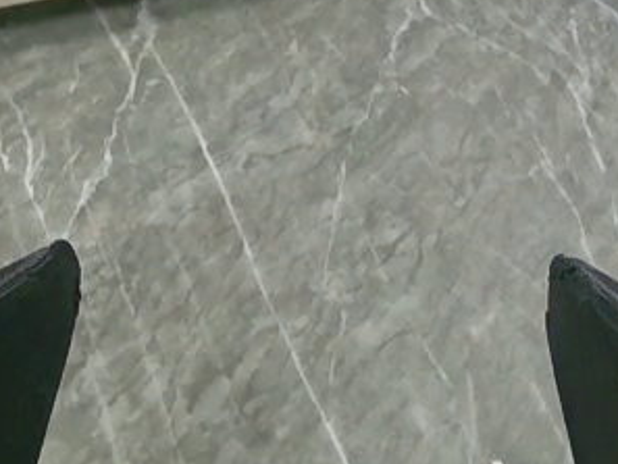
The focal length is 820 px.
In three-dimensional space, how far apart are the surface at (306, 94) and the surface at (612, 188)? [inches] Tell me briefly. Around 9.0 inches, point to point.
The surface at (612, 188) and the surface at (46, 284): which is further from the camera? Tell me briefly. The surface at (612, 188) is more distant.
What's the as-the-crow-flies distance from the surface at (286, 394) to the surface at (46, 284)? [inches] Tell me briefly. They're about 12.6 inches apart.
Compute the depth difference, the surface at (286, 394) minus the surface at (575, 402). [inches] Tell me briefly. Just about 12.4 inches.
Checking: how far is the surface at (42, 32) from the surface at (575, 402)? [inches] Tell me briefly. Best guess: 18.9 inches.
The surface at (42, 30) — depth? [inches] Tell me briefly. That's 20.9 inches.
